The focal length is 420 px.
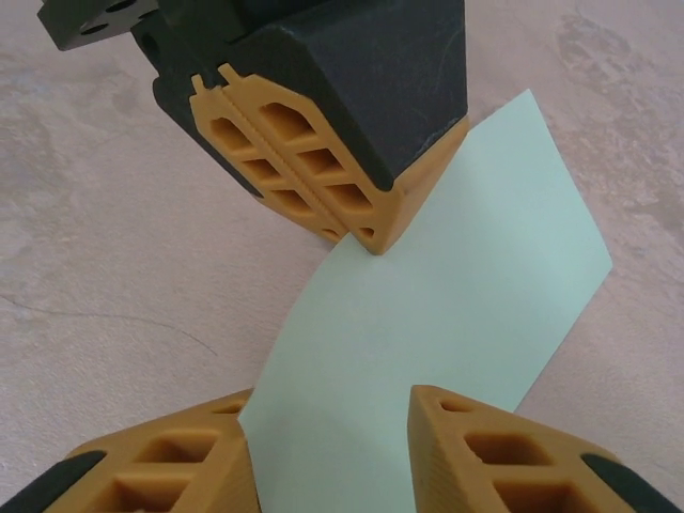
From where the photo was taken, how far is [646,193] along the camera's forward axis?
24.2cm

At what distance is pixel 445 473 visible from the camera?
0.066 metres

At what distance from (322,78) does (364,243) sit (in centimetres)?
5.3

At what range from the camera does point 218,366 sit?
0.145 metres

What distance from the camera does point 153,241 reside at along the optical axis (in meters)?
0.159

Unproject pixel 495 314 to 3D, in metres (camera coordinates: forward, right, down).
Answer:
(0.175, 0.065, 0.025)

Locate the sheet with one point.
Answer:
(450, 309)

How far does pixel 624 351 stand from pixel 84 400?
21.8 centimetres

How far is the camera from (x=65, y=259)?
148mm

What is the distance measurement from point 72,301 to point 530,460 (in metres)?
0.144

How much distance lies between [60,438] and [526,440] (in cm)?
13.0

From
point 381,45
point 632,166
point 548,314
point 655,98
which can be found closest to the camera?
point 381,45

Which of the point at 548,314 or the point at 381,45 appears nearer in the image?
the point at 381,45

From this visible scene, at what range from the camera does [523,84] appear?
0.258 m

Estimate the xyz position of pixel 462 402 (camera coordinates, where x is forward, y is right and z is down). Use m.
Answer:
(0.082, 0.024, 0.029)

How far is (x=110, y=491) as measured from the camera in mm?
58

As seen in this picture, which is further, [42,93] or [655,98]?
[655,98]

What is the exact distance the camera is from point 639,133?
0.266 meters
